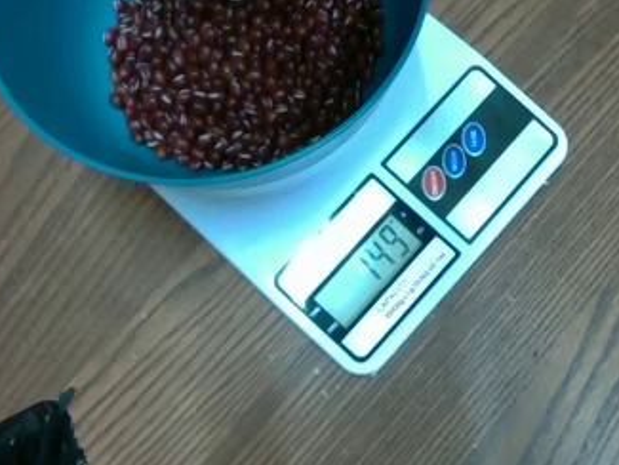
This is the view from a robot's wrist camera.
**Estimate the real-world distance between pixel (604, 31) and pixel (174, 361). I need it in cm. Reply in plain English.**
The distance is about 27.2 centimetres.

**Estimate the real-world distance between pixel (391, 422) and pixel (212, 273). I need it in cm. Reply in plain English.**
The distance is about 11.1 centimetres.

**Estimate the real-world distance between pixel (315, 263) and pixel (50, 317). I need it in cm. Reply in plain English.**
The distance is about 13.4 centimetres.

